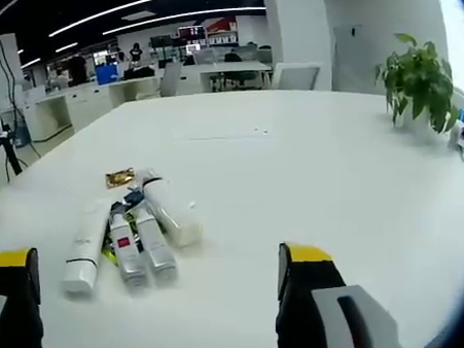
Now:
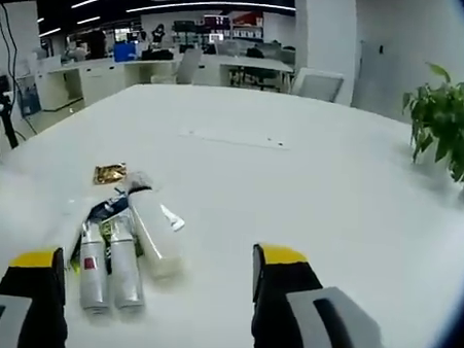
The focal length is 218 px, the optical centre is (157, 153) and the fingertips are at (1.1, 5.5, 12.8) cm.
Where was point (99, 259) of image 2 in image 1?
[130, 238]
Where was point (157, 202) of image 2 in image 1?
[170, 189]
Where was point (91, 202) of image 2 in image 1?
[109, 201]
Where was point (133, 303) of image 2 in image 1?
[167, 266]
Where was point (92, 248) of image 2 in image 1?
[121, 231]
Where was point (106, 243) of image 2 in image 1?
[132, 227]
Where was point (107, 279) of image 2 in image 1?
[140, 253]
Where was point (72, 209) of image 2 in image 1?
[95, 208]
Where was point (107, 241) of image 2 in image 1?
[132, 226]
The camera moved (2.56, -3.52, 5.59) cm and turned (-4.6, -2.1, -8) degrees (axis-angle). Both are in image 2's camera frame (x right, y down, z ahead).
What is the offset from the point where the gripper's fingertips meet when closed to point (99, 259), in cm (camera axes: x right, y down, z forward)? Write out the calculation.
In image 1: (130, 238)
Lens distortion: too large to triangulate
Depth by eye ≈ 21.4 cm
Right of the camera ≈ -6.5 cm
Down from the camera ≈ 11.8 cm
From the fingertips = (right, down, depth) − fingertips = (-6.5, 11.8, 21.4) − (1.1, 5.5, 12.8) = (-7.6, 6.3, 8.6) cm
Is that point where the fingertips would close? no
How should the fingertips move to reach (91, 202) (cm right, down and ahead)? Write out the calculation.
In image 1: (109, 201)
Lens distortion: small
Corrected for the turn = (109, 201) rotated by (4.6, 2.1, 8) degrees = (113, 176)
Shift in y = 176 − 202 = -26 px
Pixels from centre = 176 − 153 = 23 px
Depth = (focal length × move down − pixels from centre × move ahead) / shift = (218 × (-3.52) − 23 × 5.59) / (-26) = (-767.36 − 128.57) / (-26) = -895.93 / (-26) = 34.5 cm
Right of the camera ≈ -11.2 cm
Down from the camera ≈ 8.2 cm
From the fingertips = (right, down, depth) − fingertips = (-11.2, 8.2, 34.5) − (1.1, 5.5, 12.8) = (-12.3, 2.7, 21.7) cm
Is that point where the fingertips would close? no
